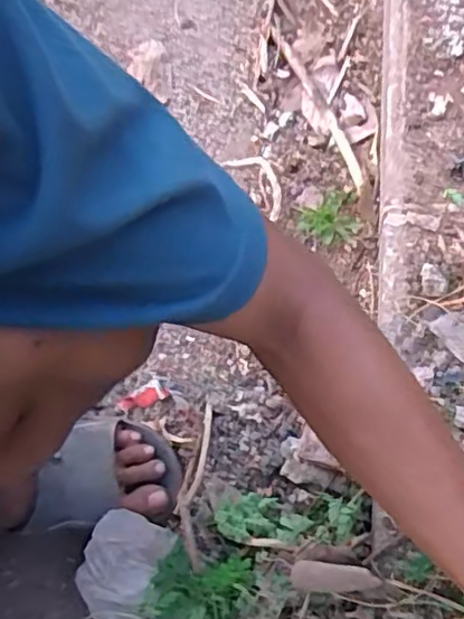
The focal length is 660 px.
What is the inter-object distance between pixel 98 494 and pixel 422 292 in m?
0.346

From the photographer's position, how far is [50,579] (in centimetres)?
64.1

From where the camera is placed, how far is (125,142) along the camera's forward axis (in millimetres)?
277

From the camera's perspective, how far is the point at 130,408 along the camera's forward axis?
683mm

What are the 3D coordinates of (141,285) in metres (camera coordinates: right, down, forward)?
(-0.034, -0.007, 0.281)

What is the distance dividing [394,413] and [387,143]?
0.366 m

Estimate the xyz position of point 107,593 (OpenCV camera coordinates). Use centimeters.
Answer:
(-10.6, 25.0, 58.0)

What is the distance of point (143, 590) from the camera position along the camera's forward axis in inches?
22.96

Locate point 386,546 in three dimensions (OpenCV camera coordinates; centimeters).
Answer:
(12.4, 19.3, 50.5)

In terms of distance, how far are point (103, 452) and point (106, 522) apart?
6.8 cm

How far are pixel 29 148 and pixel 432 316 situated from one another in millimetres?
392

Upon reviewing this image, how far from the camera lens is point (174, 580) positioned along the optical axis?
57.9 centimetres

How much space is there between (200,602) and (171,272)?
0.391 meters

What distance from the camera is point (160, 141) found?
29.4 cm

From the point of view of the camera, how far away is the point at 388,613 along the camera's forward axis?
0.480 m

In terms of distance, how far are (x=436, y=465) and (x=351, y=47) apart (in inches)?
23.68

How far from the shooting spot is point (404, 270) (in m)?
0.581

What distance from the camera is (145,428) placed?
0.660 m
